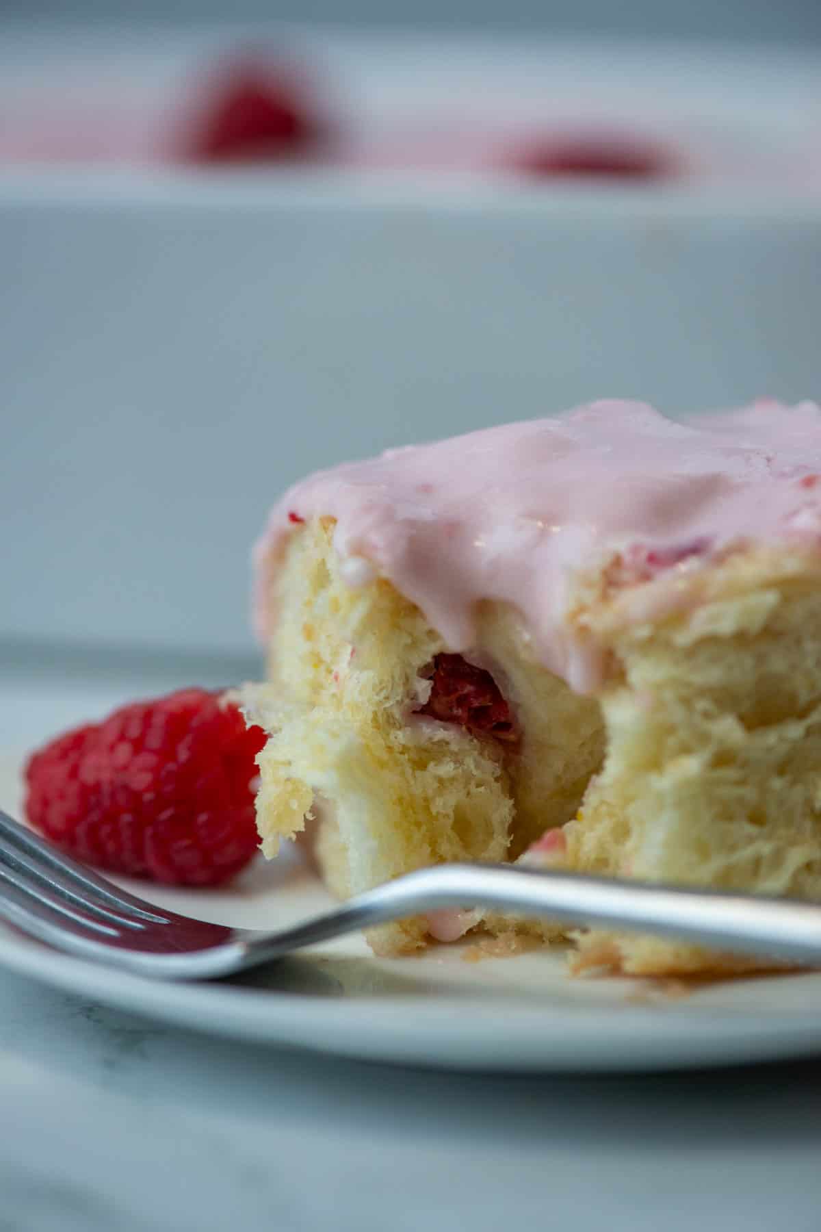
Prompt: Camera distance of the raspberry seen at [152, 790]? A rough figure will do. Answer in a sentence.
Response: Measured from the camera, the raspberry seen at [152, 790] is 0.24 meters away.

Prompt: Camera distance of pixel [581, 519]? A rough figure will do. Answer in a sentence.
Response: Measured from the camera, pixel [581, 519] is 0.21 meters away.

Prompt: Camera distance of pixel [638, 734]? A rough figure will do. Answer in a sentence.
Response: Measured from the camera, pixel [638, 734] is 0.20 meters away.

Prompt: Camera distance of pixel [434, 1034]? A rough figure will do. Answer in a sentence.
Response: Measured from the camera, pixel [434, 1034] is 0.18 meters away.

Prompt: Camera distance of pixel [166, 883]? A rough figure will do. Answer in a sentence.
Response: Measured from the camera, pixel [166, 883] is 0.24 meters away.

